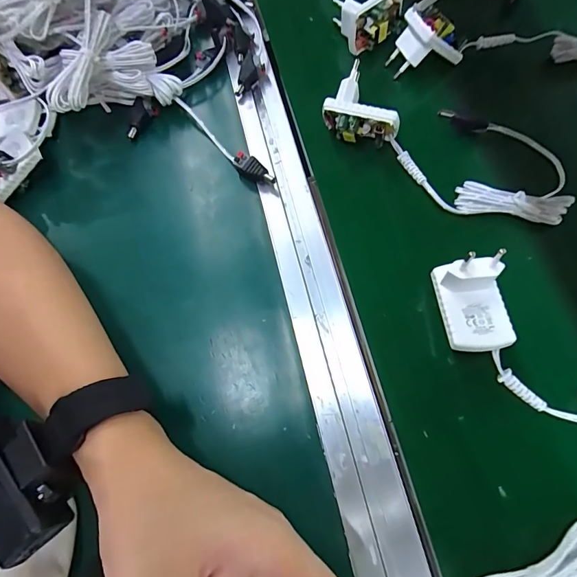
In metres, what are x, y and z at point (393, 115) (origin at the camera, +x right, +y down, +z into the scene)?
(0.078, -0.129, 0.290)

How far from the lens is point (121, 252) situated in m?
0.309

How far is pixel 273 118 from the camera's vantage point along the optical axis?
0.343m

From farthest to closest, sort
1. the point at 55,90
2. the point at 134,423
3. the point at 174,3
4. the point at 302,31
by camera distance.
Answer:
the point at 302,31, the point at 174,3, the point at 55,90, the point at 134,423

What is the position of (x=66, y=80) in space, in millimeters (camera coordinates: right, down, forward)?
(-174, -162, 301)

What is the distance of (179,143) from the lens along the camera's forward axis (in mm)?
343

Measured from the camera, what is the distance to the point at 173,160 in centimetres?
33.5

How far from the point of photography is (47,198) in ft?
1.106

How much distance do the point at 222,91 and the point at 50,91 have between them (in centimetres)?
14.5

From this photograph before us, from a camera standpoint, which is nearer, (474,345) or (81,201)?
(474,345)

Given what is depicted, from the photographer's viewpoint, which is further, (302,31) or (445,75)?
(302,31)

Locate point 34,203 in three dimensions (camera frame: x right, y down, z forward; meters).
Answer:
(-0.219, -0.073, 0.334)

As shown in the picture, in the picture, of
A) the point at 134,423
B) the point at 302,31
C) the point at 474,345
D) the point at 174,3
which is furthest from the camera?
the point at 302,31

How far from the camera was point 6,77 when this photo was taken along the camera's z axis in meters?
0.340

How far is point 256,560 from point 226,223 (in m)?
0.223

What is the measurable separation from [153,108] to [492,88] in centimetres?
31.7

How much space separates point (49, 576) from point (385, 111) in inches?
14.21

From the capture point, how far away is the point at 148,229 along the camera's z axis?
31.4cm

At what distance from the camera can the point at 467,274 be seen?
0.808 ft

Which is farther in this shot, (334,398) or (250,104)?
(250,104)

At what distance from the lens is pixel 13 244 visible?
251mm

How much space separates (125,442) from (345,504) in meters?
0.131

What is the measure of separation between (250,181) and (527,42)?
0.912ft
